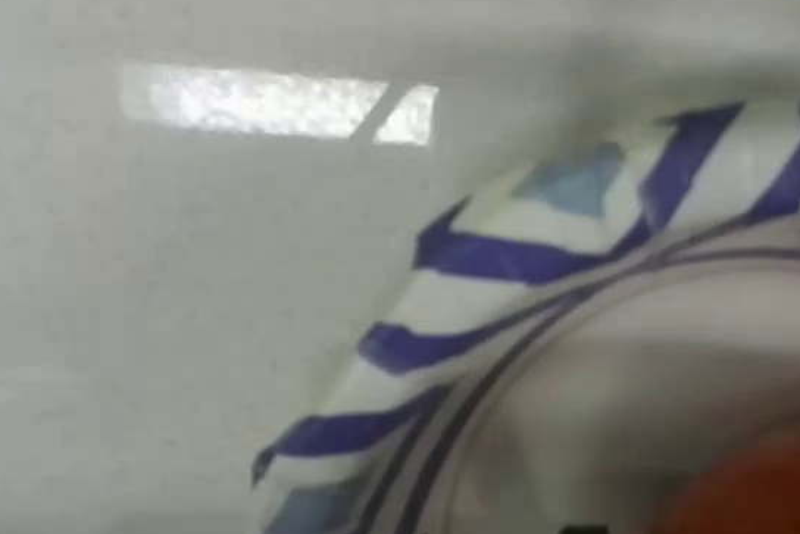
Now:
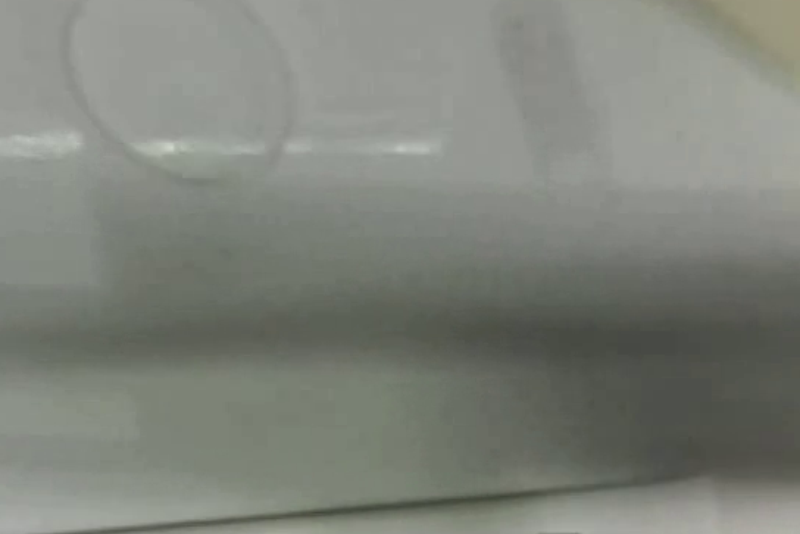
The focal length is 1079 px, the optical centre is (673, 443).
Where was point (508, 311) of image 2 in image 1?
out of view
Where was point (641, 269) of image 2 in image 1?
out of view
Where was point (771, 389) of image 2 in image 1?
out of view
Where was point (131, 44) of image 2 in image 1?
out of view
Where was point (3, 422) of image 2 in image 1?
out of view
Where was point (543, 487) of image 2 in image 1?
out of view
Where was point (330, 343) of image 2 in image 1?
out of view
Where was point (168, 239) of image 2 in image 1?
out of view
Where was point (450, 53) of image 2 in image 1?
out of view
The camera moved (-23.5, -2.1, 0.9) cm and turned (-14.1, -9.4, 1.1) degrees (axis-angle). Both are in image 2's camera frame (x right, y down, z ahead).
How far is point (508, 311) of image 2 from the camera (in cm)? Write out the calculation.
Same point in image 1: out of view, so can't triangulate
Estimated depth ≈ 15.4 cm
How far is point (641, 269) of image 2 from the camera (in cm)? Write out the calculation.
Same point in image 1: out of view, so can't triangulate
Estimated depth ≈ 15.1 cm
